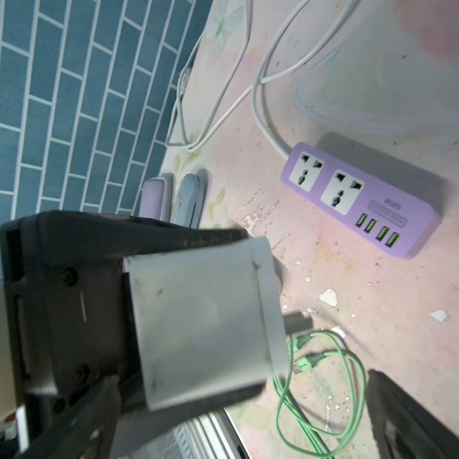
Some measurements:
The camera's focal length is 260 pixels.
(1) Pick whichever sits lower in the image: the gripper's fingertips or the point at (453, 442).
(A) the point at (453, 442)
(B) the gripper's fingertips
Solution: A
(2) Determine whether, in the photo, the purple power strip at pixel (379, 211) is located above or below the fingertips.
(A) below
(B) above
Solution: B
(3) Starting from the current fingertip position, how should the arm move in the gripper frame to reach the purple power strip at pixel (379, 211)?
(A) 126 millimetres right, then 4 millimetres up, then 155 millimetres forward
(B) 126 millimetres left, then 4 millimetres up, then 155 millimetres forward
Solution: A
